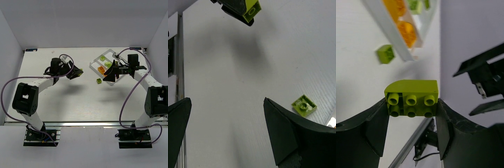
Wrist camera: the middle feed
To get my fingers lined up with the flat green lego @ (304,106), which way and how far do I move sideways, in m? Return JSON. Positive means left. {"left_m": -0.141}
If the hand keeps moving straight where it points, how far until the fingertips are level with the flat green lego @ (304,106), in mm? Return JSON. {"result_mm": 54}
